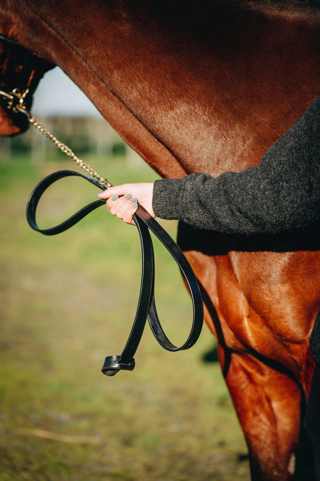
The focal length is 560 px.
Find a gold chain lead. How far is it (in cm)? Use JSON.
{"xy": [54, 138], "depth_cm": 120.6}
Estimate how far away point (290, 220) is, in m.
0.890
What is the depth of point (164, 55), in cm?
103.9
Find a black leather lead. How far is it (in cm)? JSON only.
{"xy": [146, 275], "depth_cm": 108.0}
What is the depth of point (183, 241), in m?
1.186
